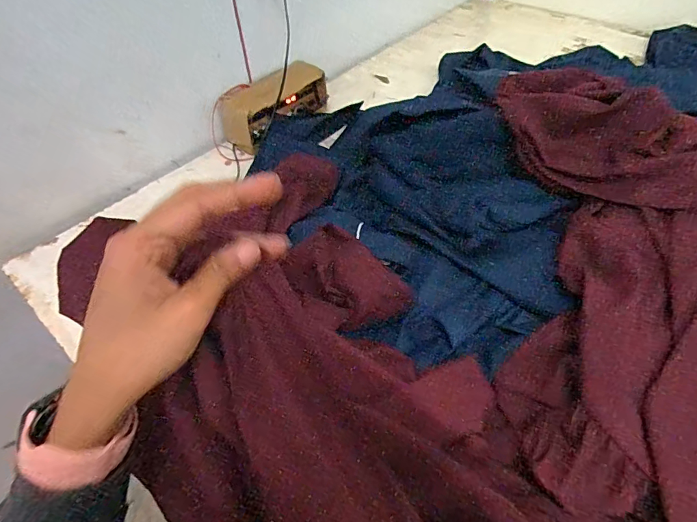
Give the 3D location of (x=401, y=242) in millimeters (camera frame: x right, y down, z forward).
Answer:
(58, -20, 470)

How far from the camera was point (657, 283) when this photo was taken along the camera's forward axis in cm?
36.7

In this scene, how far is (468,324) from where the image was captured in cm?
42.3

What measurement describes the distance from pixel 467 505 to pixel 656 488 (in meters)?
0.138

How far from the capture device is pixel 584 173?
1.416ft

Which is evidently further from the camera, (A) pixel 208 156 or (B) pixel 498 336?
(A) pixel 208 156

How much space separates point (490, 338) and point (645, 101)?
0.280 meters

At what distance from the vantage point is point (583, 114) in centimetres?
44.5

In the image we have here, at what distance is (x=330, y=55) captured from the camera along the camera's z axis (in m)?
0.820

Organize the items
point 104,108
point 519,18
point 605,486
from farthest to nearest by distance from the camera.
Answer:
point 519,18, point 104,108, point 605,486

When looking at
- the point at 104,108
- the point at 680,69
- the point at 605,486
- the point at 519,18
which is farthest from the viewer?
the point at 519,18

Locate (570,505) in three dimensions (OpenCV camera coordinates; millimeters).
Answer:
(160, 176, 308)

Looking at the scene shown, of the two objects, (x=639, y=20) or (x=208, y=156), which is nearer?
(x=208, y=156)

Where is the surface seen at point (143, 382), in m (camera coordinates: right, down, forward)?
(-0.106, 0.063, 0.222)

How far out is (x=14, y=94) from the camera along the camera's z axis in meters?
0.364

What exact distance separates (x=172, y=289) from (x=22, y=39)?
33.2cm

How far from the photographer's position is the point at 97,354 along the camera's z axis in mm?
212

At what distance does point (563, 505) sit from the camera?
1.015ft

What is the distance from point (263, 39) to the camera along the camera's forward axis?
695mm

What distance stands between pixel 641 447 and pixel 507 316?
0.478 ft

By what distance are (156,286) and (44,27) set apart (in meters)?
0.359

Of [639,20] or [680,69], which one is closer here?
[680,69]

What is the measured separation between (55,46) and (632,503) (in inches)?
25.60
